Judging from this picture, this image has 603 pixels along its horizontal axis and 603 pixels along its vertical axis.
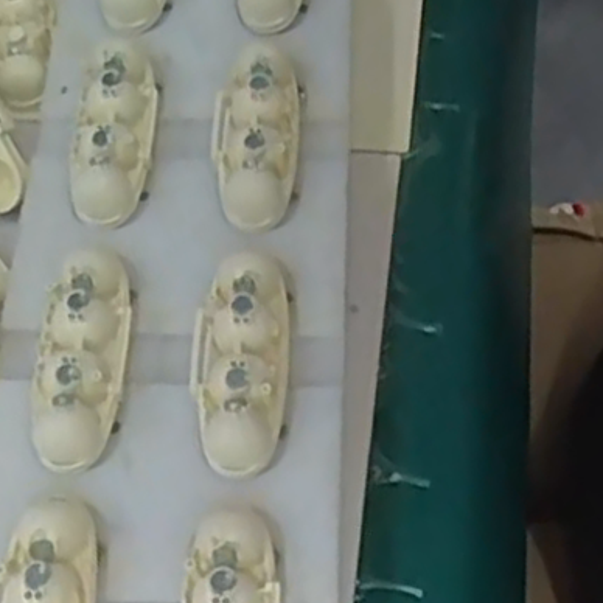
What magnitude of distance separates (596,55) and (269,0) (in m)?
1.131

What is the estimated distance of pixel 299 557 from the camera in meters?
0.279

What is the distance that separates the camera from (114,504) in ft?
0.941

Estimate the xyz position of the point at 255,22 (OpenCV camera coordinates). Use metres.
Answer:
(-0.015, -0.092, 0.341)

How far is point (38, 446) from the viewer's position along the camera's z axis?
0.284 meters

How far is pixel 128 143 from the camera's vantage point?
31.4 centimetres

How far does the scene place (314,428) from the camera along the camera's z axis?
0.955 feet

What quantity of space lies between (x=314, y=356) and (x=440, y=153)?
9.0 centimetres

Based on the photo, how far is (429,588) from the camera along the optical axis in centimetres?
29.5

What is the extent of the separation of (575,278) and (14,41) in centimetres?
27.9

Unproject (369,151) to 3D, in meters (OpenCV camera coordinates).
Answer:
(0.022, -0.050, 0.345)

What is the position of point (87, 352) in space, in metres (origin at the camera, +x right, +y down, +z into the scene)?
(-0.059, 0.014, 0.293)

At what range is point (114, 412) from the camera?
0.293 m

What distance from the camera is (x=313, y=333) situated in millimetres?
305

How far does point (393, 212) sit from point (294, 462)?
0.094m

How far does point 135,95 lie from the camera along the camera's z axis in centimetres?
32.5
